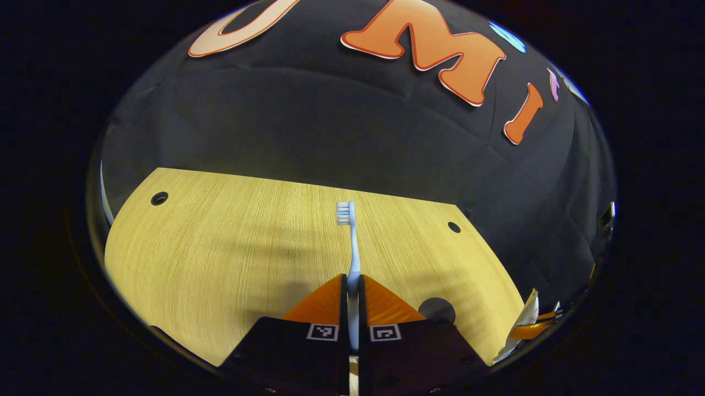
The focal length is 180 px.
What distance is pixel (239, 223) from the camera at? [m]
Its depth is about 0.283 m.

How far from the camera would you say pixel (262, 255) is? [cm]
That's 25.3 cm.

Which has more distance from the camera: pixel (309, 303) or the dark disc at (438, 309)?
The dark disc at (438, 309) is the more distant one.

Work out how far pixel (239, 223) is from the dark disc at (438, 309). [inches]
17.0 in

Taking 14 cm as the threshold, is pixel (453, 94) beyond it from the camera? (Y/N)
Y

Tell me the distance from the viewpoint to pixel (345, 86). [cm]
Around 26.9 cm.

